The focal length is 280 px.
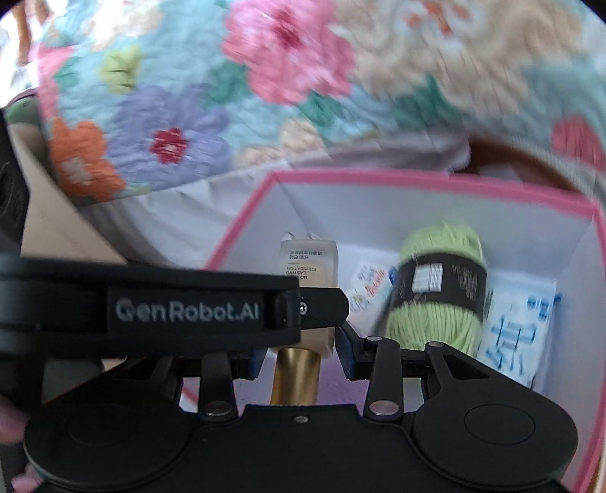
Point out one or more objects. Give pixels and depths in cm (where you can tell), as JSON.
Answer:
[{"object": "cardboard panel", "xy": [38, 227]}, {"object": "gold cap", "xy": [295, 375], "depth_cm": 11.9}, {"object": "blue-printed packet", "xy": [519, 334], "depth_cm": 16.7}]

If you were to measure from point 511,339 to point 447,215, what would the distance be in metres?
0.11

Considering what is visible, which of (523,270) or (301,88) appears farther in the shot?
(301,88)

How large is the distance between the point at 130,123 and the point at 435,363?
0.35 m

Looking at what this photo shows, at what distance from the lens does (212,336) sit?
0.07m

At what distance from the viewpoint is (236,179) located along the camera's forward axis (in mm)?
310

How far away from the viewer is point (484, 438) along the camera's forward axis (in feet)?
0.13

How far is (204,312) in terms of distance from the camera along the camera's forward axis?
6.4 centimetres

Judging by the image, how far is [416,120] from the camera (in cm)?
19.0

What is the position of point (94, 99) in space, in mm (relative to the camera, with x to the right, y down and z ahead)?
(-241, -190, 219)

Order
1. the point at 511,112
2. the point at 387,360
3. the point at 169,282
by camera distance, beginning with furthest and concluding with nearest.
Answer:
1. the point at 511,112
2. the point at 387,360
3. the point at 169,282

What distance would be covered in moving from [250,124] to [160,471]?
301 mm

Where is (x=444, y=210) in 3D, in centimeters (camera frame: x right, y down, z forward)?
(11.1, -4.0, 19.7)

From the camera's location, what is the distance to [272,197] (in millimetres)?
268

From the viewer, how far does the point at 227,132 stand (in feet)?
0.91

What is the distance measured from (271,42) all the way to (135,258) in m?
0.41

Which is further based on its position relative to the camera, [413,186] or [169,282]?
[413,186]

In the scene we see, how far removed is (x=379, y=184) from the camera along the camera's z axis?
0.21 metres
